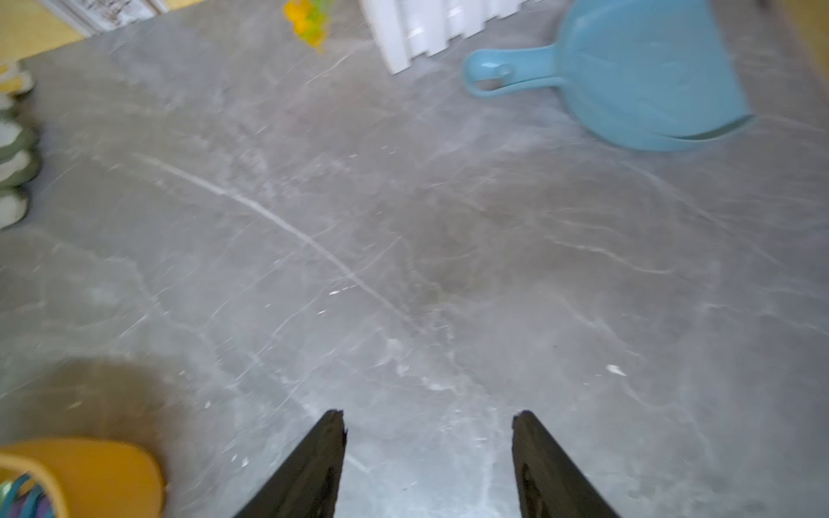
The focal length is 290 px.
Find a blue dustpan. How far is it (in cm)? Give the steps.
Pixel: (637, 65)
Opposite edges: (464, 75), (735, 75)
Span in pixels = 735 − 464 = 271 px
Physical span ≈ 20.7 cm
Depth = focal length × physical span ÷ span in pixels = 290 × 20.7 ÷ 271 = 22.2 cm
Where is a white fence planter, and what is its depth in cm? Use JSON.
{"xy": [416, 27], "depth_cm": 24.3}
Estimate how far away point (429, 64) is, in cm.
27.1
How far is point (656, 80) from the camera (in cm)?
22.9
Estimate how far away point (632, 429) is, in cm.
18.7
